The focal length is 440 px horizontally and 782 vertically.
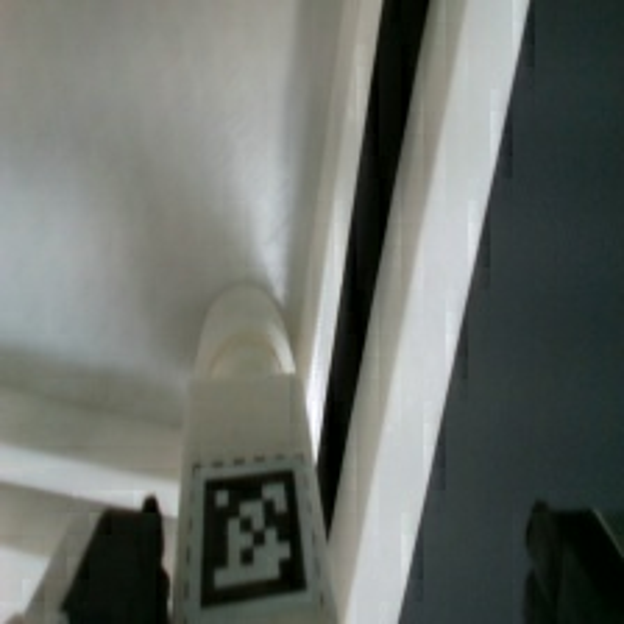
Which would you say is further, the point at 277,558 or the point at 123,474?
the point at 123,474

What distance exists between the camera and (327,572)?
0.087 metres

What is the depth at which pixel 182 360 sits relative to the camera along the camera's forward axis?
16.1 centimetres

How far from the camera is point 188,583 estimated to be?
0.083 metres

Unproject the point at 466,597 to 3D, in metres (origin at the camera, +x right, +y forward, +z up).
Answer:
(0.068, 0.200, -0.074)

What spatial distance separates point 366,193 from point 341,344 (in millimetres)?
34

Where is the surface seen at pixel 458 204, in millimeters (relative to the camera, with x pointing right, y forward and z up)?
(46, 143, 19)

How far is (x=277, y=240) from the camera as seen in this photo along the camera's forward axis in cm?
16.2

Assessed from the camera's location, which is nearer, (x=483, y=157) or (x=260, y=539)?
(x=260, y=539)

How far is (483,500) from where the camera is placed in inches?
7.69

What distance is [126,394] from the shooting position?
15.9 cm

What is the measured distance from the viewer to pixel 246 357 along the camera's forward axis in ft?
0.429

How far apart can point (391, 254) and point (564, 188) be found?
0.267 ft

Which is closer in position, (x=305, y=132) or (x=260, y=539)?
(x=260, y=539)

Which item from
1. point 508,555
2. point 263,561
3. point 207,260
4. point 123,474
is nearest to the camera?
point 263,561

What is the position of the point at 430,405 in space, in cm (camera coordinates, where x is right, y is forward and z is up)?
(3.9, 15.2, -1.9)

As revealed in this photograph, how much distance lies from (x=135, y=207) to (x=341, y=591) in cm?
10.7

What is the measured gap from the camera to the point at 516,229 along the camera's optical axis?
0.592 feet

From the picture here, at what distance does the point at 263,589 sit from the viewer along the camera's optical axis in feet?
0.276

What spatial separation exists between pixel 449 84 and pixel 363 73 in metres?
0.029

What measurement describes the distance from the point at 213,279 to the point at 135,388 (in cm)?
3.6

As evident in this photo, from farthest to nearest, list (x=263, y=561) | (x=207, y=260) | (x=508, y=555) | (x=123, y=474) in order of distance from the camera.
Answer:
1. (x=508, y=555)
2. (x=207, y=260)
3. (x=123, y=474)
4. (x=263, y=561)

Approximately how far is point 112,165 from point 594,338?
200 mm
